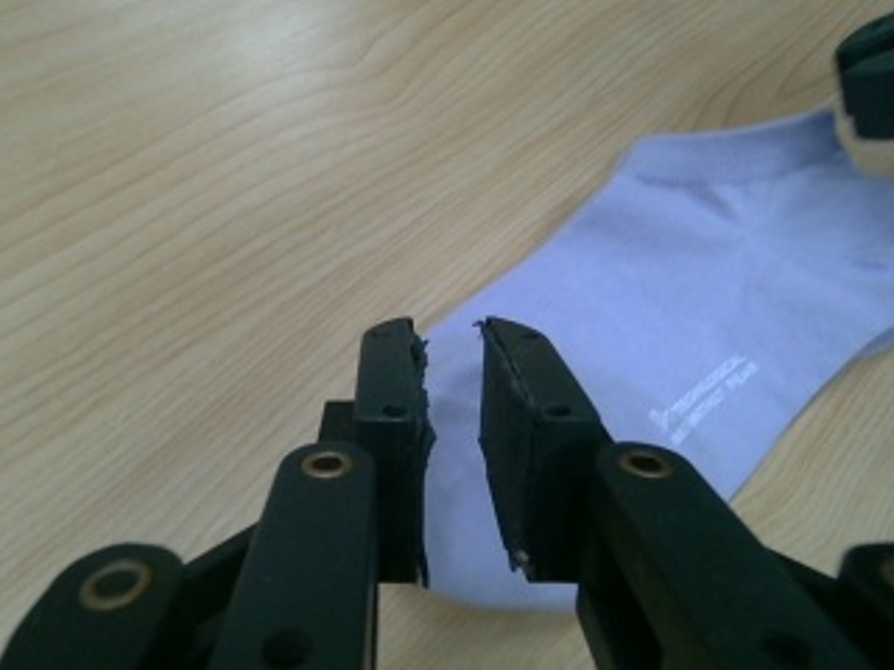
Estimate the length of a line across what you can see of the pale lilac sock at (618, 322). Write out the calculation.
Actual span ≈ 8.6 cm
Edges: (544, 240), (752, 470)
Span in pixels = √((752 - 544)² + (470 - 240)²) = 310 px
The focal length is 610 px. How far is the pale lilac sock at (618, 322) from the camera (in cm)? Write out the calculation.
Distance = focal length · actual span / span in pixels = 610 · 8.6 / 310 = 16.9 cm
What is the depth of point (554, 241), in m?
0.189
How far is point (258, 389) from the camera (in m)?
0.164
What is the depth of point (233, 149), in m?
0.208
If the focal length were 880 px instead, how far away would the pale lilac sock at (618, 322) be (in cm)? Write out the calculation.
Distance = focal length · actual span / span in pixels = 880 · 8.6 / 310 = 24.4 cm
